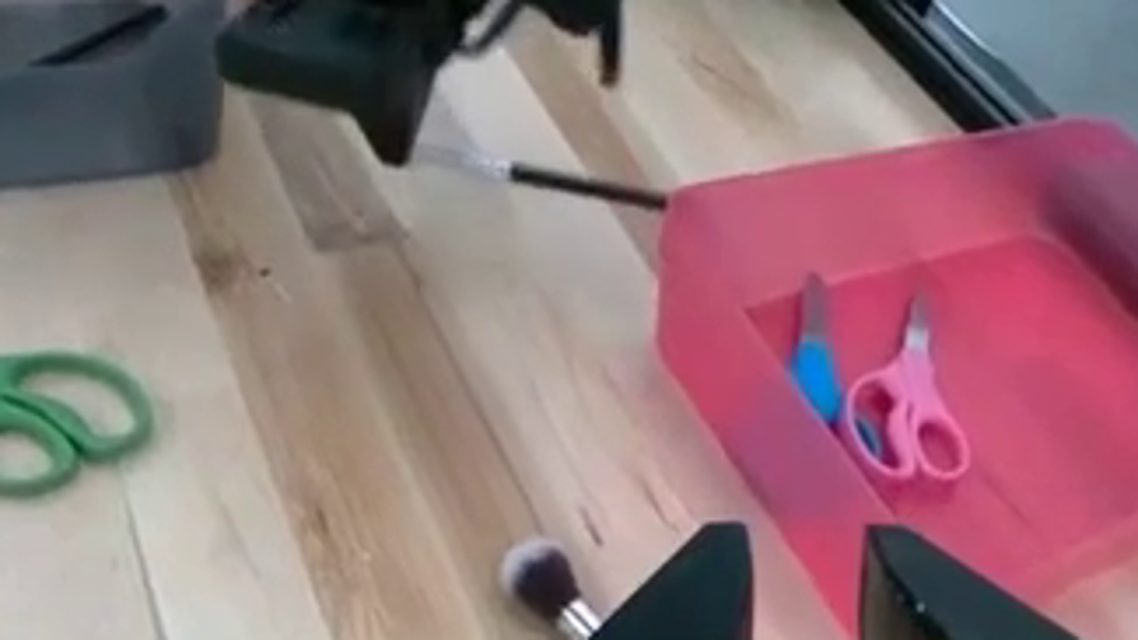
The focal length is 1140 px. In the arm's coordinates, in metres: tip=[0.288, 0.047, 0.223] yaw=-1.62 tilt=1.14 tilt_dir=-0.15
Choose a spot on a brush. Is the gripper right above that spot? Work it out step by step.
Brush: at (533, 575)
Where the gripper would land: below the picture
Gap right in the picture: about -0.017 m
Gap up in the picture: about 0.144 m
Picture right, in the arm's axes = (cos(yaw), sin(yaw)) = (cos(-1.62), sin(-1.62)) = (-0.049, -0.999)
Picture up, in the arm's axes = (-sin(yaw), cos(yaw)) = (0.999, -0.049)
Move = gap right * picture right + gap up * picture up = -0.017 * (-0.049, -0.999) + 0.144 * (0.999, -0.049) = (0.145, 0.010) m
Goal = tip + move = (0.288, 0.047) + (0.145, 0.010) = (0.433, 0.057) m
Distance to move = sqrt(0.145^2 + 0.010^2) = 0.145 m
Lined up (within 0.02 m)? 0.145 >= 0.02, so no
